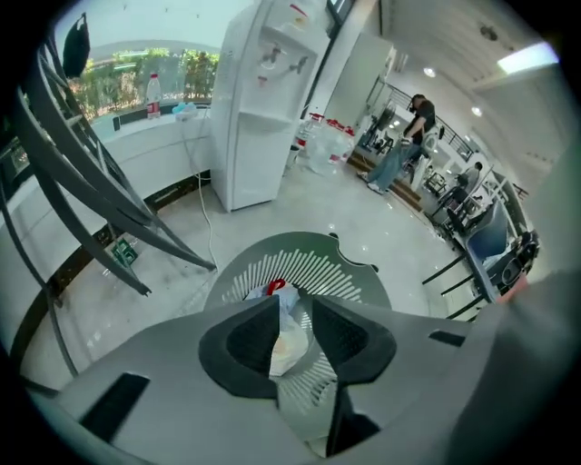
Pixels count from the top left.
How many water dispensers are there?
One water dispenser

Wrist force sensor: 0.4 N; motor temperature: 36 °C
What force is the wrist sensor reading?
The wrist force sensor is reading 0.4 N.

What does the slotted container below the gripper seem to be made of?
It seems to be made of plastic.

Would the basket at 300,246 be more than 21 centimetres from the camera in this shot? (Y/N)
Y

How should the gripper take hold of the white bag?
Gently, pinching a gathered fold

